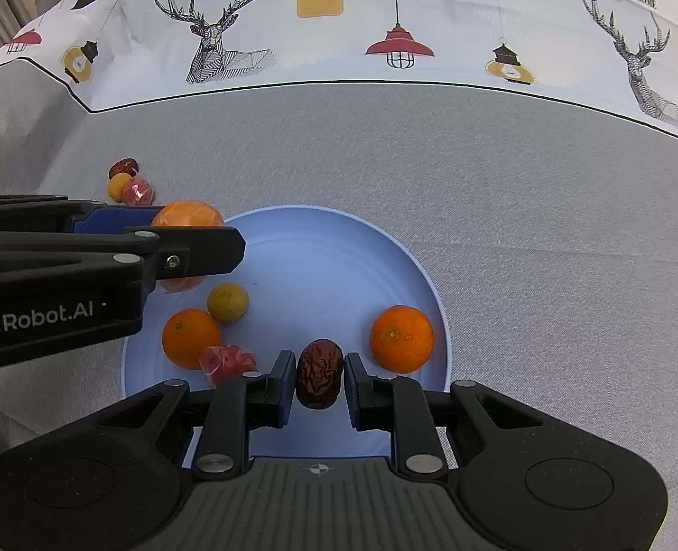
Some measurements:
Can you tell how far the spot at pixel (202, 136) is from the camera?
32.9cm.

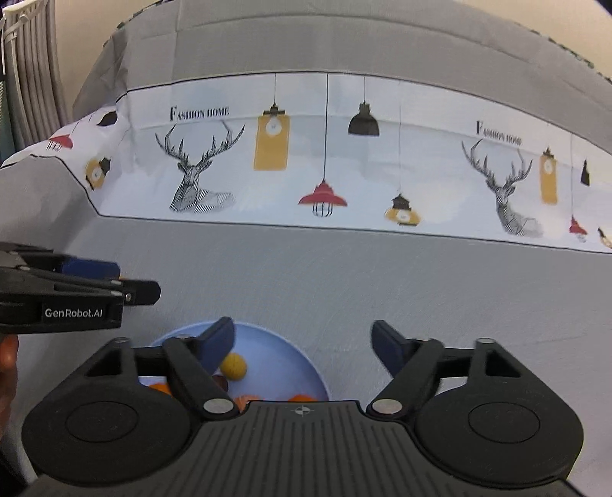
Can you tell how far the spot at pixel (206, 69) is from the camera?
45.9cm.

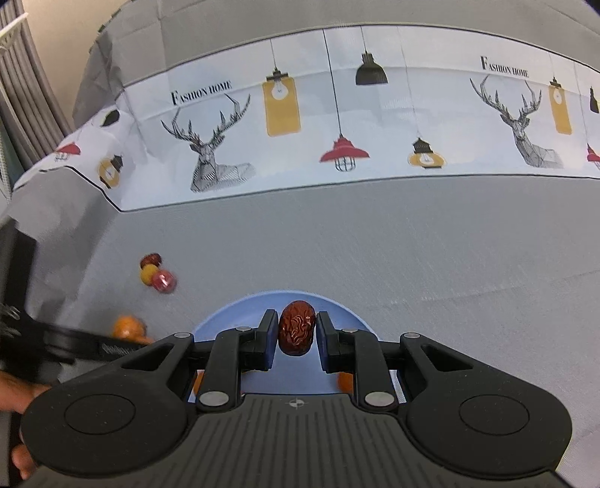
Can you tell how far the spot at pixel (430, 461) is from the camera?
3.7cm.

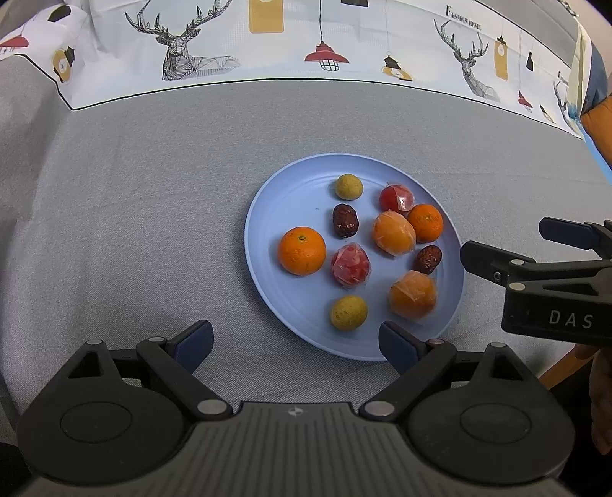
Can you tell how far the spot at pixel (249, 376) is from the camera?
19.2cm.

